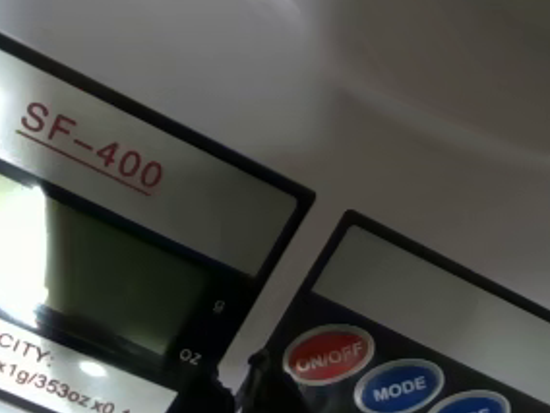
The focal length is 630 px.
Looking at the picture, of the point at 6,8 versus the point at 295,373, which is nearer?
the point at 6,8

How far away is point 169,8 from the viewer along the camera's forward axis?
90 mm

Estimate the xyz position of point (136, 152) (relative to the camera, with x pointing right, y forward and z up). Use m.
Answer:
(-0.021, 0.095, 0.008)

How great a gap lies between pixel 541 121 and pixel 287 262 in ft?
0.147

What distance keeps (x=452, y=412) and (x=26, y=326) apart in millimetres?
75

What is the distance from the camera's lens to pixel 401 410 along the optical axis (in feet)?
0.372

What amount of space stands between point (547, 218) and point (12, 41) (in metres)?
0.088

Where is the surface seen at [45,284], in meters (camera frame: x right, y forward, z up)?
(-0.037, 0.099, -0.012)

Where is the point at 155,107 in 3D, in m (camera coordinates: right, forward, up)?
(-0.018, 0.093, 0.015)

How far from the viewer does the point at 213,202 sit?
98mm

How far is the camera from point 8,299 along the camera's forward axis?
3.91 inches

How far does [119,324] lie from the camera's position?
103 millimetres

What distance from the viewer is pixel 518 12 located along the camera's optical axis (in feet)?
0.301

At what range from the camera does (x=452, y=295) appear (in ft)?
0.354

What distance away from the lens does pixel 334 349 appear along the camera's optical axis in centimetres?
10.9

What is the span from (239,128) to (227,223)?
15 millimetres

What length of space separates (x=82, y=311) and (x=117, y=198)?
2.0cm

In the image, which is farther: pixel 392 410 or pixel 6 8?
pixel 392 410

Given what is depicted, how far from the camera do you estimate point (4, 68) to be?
0.089 metres

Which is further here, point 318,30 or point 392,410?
point 392,410

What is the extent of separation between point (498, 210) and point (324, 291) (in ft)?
0.103
